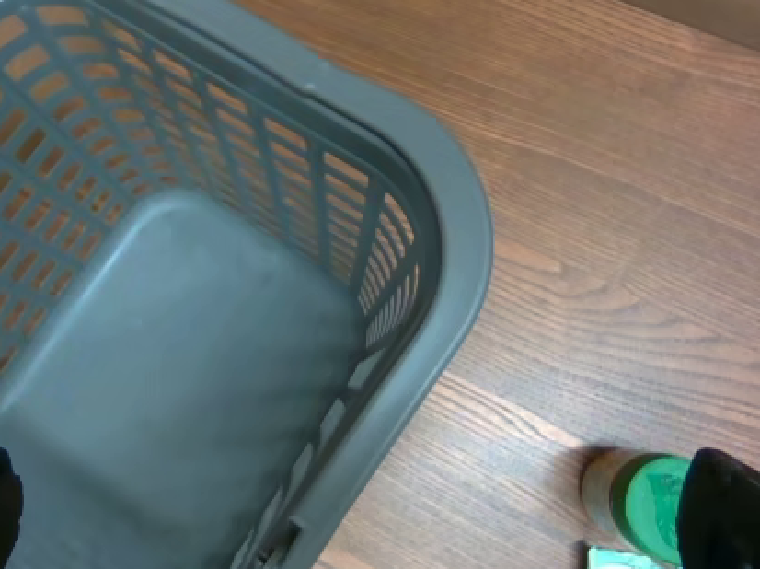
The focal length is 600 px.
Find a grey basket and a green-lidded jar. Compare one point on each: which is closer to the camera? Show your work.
Grey basket: pixel (111, 243), depth ≈ 50.4 cm
Green-lidded jar: pixel (632, 485), depth ≈ 37.7 cm
Compare the depths: 37.7 < 50.4
Closer to the camera: green-lidded jar
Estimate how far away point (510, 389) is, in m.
0.48
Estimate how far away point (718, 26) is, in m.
0.53
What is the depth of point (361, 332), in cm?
47.0
